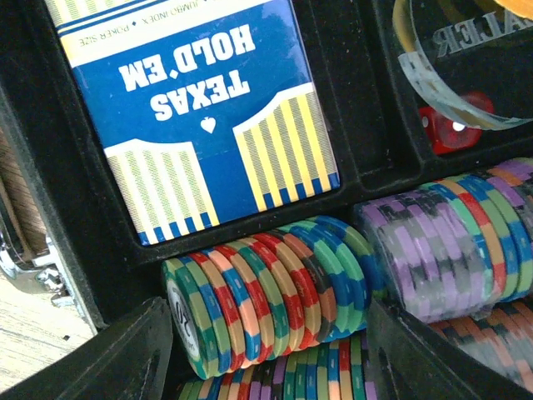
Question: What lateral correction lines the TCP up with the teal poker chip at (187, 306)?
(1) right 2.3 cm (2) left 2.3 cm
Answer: 2

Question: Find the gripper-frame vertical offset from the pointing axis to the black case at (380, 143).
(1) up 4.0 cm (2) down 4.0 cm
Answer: 1

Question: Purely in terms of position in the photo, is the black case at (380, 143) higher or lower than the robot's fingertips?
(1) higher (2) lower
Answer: 1

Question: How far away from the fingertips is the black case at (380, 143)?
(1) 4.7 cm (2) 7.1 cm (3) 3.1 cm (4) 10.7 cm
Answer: 2

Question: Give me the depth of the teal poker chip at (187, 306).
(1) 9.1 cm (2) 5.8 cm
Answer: 1

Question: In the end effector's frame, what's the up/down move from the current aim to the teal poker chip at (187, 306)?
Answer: up 0.6 cm

